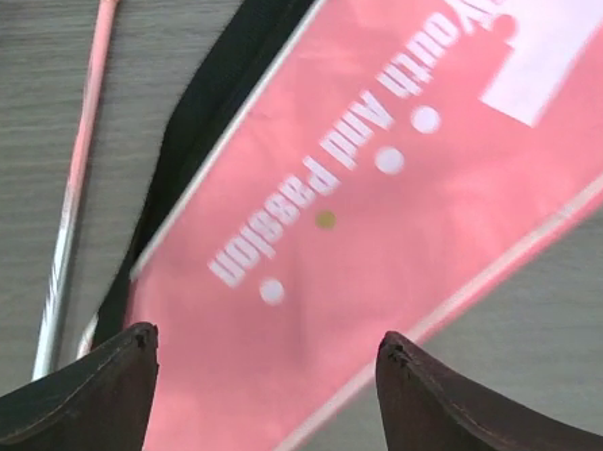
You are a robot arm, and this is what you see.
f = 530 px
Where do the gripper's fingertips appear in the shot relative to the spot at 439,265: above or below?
Below.
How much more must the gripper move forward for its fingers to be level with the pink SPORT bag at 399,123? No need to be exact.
12 centimetres.
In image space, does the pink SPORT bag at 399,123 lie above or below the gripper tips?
Above.
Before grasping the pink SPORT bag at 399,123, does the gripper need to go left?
No.
